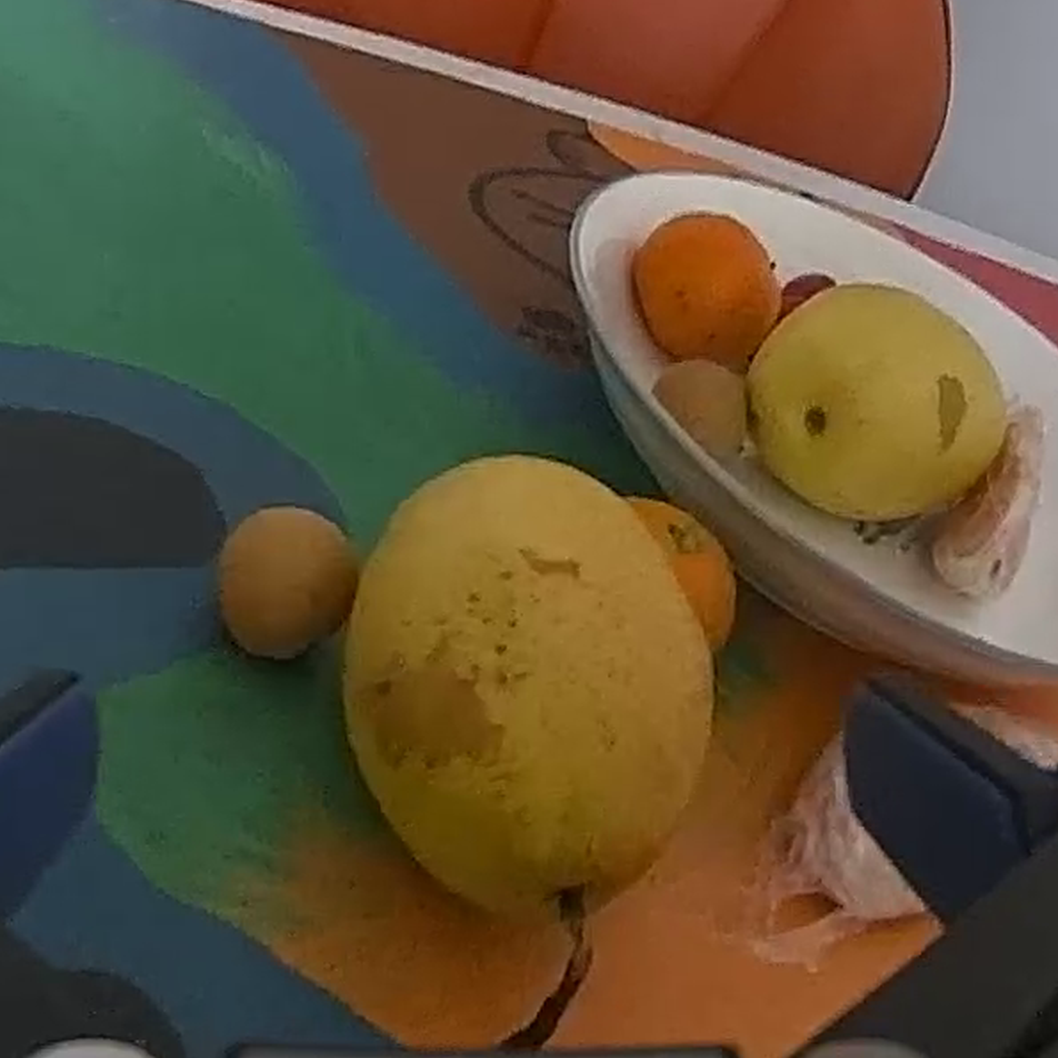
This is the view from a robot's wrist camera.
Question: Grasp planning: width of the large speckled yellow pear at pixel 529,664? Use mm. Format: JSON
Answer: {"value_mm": 58}

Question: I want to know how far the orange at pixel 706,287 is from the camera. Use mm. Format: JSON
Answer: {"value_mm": 350}

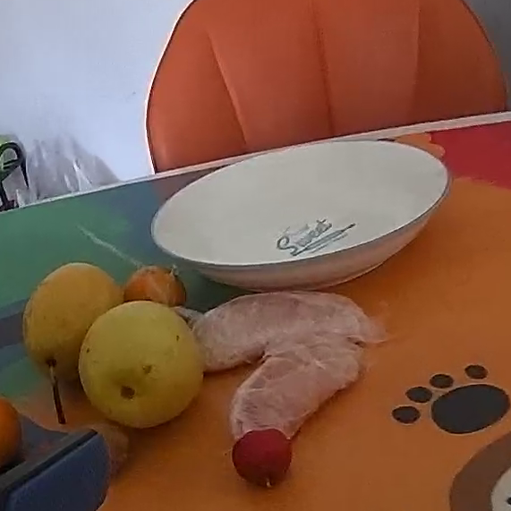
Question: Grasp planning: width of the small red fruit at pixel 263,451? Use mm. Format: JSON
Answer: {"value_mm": 24}

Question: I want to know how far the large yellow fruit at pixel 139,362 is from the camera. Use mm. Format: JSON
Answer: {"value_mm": 289}

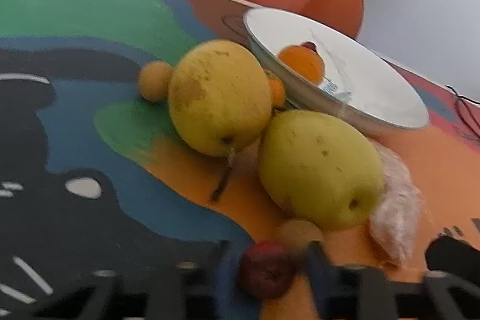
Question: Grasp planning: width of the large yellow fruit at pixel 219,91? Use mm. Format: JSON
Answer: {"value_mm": 59}

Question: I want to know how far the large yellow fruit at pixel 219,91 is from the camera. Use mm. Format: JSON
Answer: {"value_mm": 187}

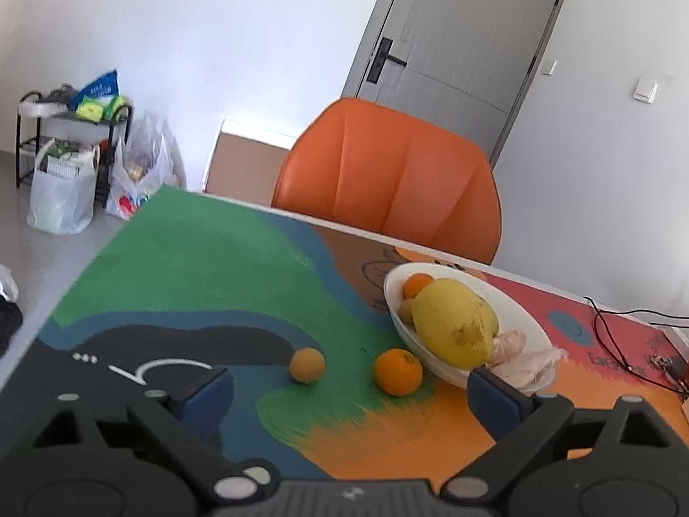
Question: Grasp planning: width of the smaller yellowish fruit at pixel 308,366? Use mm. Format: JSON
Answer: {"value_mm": 28}

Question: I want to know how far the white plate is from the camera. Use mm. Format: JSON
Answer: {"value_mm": 446}

